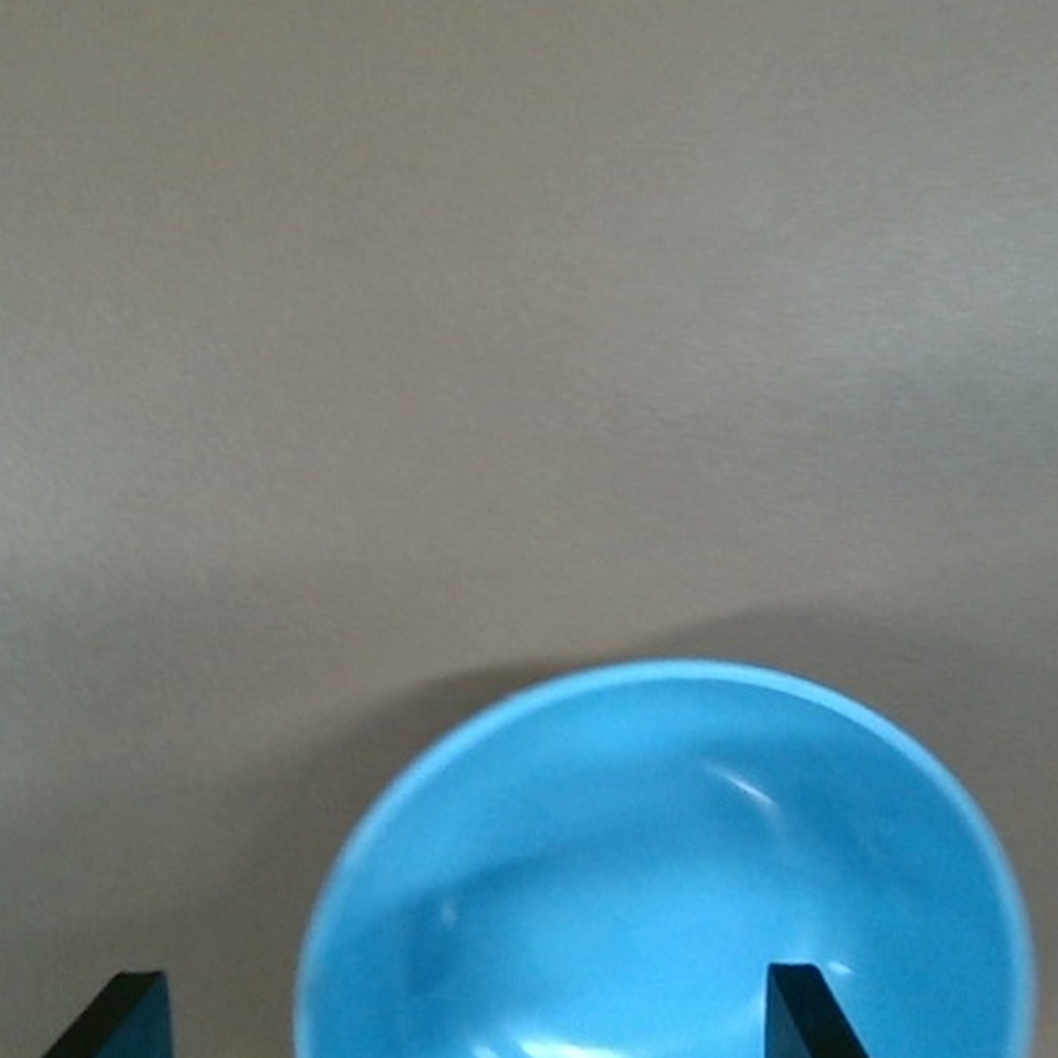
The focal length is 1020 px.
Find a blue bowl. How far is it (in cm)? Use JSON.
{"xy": [556, 915], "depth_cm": 22.2}
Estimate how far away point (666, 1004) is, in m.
0.227
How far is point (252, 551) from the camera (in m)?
0.219
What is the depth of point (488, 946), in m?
0.221
